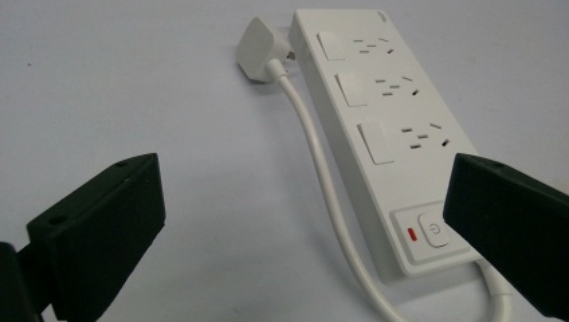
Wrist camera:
Could you tell me how far apart the surface at (203, 224) and the surface at (318, 205) really are? Measure in millimetres. No need to be exact. Reply in plain English. -> The estimated distance from the surface at (318, 205) to the surface at (203, 224) is 69 mm.
Now determine: the surface at (74, 149) or the surface at (467, 26), which is farther from the camera? Reply in plain English. -> Comparing how far the surface at (74, 149) and the surface at (467, 26) are from the camera, the farther is the surface at (467, 26).
I need to know: is the surface at (297, 54) nearer the camera than the surface at (203, 224) is? (Y/N) -> N
How far does the surface at (467, 26) sit from the surface at (74, 149)? Measure in millimetres. No need to be exact. Reply in plain English. -> Between the surface at (74, 149) and the surface at (467, 26), the distance is 380 mm.
Give the depth of the surface at (318, 205) relative to the camera. Measure in millimetres. No need to be exact. Reply in plain English. -> In camera coordinates, the surface at (318, 205) has a depth of 179 mm.
What's the camera depth reading for the surface at (125, 81)? Measure in millimetres. No need to be exact. Reply in plain English. -> Measured from the camera, the surface at (125, 81) is 203 mm away.
Distance from the surface at (48, 59) to the surface at (125, 81)? Measure in millimetres. No need to be exact. Reply in plain English. -> The direct distance between the surface at (125, 81) and the surface at (48, 59) works out to 55 mm.
What distance is the surface at (48, 59) from the camera at? Measure in millimetres. No need to be exact. Reply in plain English. -> In camera coordinates, the surface at (48, 59) has a depth of 202 mm.
